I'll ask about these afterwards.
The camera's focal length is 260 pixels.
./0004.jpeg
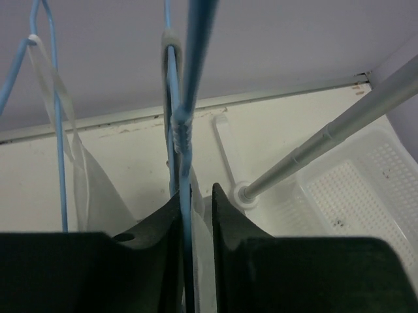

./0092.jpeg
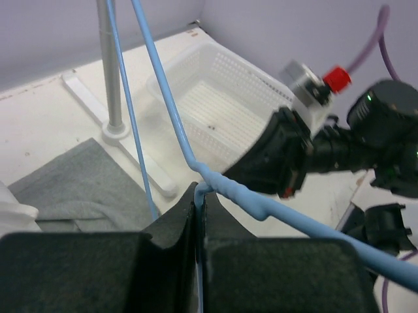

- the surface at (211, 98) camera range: 68.5 centimeters.
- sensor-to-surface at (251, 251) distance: 3.2 centimeters.
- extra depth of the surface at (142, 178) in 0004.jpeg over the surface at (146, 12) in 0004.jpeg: 14.9 centimeters.
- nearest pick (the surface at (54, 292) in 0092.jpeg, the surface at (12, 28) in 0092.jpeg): The surface at (54, 292) in 0092.jpeg.
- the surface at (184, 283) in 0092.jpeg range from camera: 6.5 centimeters.
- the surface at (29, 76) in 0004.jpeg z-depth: 40.2 centimeters.
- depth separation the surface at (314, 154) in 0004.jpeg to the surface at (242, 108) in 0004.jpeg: 33.9 centimeters.
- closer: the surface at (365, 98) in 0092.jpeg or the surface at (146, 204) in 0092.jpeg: The surface at (365, 98) in 0092.jpeg.
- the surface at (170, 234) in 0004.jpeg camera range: 7.9 centimeters.
